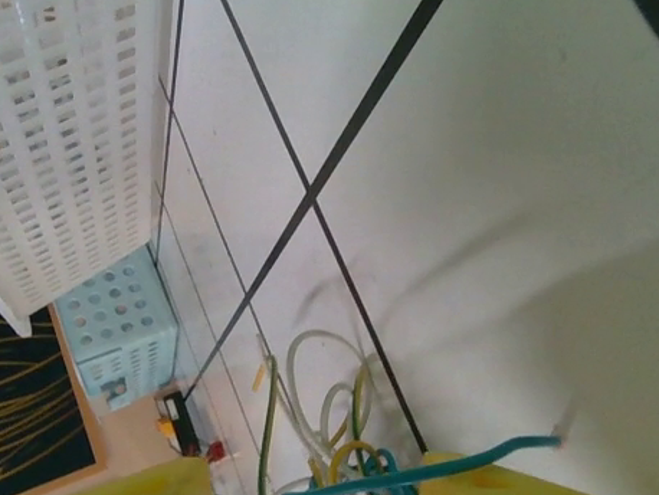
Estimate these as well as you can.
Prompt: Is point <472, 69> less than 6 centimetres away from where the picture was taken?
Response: no

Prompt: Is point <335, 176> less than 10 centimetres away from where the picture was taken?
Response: no

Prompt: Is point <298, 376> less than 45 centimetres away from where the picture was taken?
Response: yes

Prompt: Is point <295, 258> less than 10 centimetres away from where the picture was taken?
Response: no

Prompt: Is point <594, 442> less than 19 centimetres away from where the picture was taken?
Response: yes

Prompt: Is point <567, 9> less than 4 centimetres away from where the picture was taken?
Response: no

